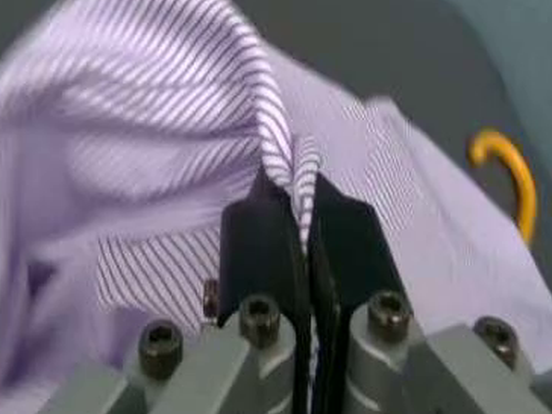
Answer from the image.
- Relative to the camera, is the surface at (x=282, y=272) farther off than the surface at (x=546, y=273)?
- Nope
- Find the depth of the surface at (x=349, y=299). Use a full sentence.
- From the viewpoint of this photo, the surface at (x=349, y=299) is 10.1 centimetres away.
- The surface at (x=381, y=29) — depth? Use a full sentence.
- Measured from the camera, the surface at (x=381, y=29) is 40.1 centimetres away.
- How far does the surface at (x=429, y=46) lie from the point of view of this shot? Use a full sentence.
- From where the picture was taken, the surface at (x=429, y=46) is about 42.2 centimetres away.
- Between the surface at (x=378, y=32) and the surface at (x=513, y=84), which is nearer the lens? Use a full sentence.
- Of the two, the surface at (x=513, y=84) and the surface at (x=378, y=32), the one nearest the camera is the surface at (x=378, y=32).
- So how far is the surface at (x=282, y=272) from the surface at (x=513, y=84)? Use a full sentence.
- The distance of the surface at (x=282, y=272) from the surface at (x=513, y=84) is about 44.6 centimetres.
